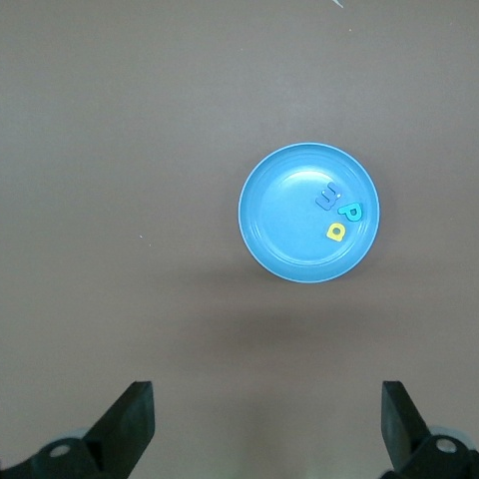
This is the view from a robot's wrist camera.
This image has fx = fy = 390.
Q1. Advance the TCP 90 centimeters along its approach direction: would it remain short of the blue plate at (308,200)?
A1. Nope.

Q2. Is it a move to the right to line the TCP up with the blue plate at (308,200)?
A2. Yep.

